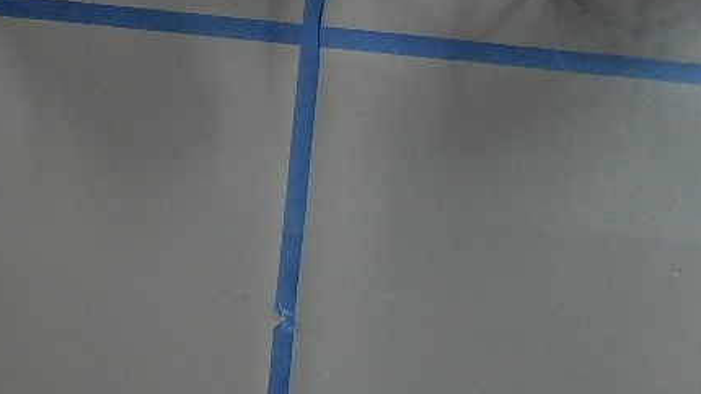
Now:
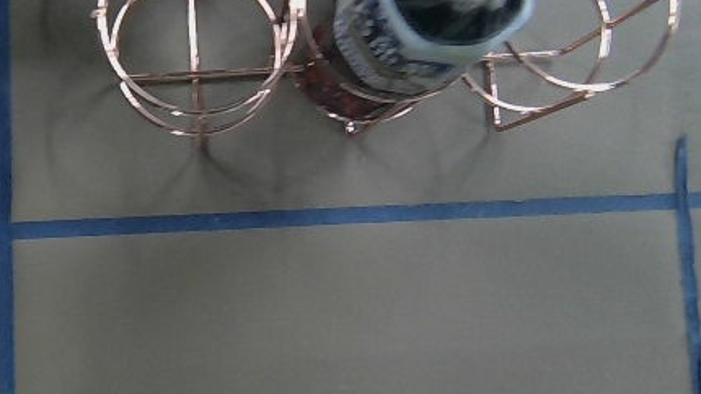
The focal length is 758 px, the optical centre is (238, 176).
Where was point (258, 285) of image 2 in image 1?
[598, 143]
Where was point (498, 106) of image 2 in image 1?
out of view
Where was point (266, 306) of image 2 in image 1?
[603, 169]
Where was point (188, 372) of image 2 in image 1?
[502, 231]
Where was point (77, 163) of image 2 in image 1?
out of view
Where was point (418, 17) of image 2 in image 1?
out of view
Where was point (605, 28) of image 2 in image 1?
out of view
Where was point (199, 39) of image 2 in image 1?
out of view
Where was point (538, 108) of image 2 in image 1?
out of view
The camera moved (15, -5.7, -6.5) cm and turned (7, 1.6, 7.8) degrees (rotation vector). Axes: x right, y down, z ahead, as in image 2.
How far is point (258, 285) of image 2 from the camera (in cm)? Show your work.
Same point in image 1: (598, 143)
Lens distortion: small
Without the rotation = (598, 143) rotated by (-7, -1.6, -7.8) degrees = (570, 189)
Disparity in x = 570 − 258 = 312 px
Pixels from centre = 570 − 238 = 332 px
Depth = (focal length × move right − pixels from centre × move ahead) ÷ disparity = (758 × 15 − 332 × (-6.5)) ÷ 312 = (11370 − (-2158)) ÷ 312 = 13528 ÷ 312 = 43.4 cm
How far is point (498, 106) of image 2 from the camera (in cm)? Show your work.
Same point in image 1: out of view, so can't triangulate
Depth ≈ 45.2 cm
